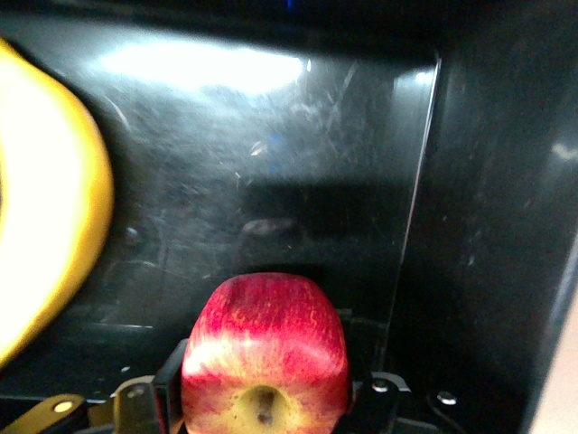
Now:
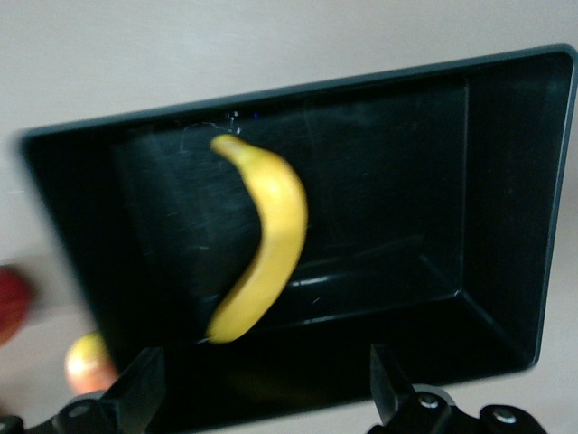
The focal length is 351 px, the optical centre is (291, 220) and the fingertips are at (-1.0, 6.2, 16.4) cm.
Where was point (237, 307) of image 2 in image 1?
out of view
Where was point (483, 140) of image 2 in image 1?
[444, 160]
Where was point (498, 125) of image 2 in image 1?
[470, 131]
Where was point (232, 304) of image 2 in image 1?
out of view
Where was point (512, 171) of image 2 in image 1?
[479, 221]
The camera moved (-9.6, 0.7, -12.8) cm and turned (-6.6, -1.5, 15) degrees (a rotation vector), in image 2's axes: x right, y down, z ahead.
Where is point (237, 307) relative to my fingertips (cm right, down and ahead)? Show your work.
Match in image 1: out of view, so can't triangulate
Estimated depth ≈ 30.6 cm
Right of the camera = (x - centre x) × depth / focal length = (237 - 291) × 30.6 / 351 = -4.7 cm
Down from the camera = (y - centre y) × depth / focal length = (307 - 220) × 30.6 / 351 = 7.6 cm
From the fingertips = (right, down, depth) - fingertips = (-4.7, 7.6, 30.6) - (-1.0, 6.2, 16.4) = (-3.7, 1.4, 14.2) cm
Between the fingers? no
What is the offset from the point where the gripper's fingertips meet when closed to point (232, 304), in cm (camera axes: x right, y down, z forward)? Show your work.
Match in image 1: out of view, so can't triangulate
Estimated depth ≈ 30.6 cm
Right of the camera = (x - centre x) × depth / focal length = (232 - 291) × 30.6 / 351 = -5.1 cm
Down from the camera = (y - centre y) × depth / focal length = (304 - 220) × 30.6 / 351 = 7.3 cm
From the fingertips = (right, down, depth) - fingertips = (-5.1, 7.3, 30.6) - (-1.0, 6.2, 16.4) = (-4.1, 1.1, 14.2) cm
Between the fingers? no
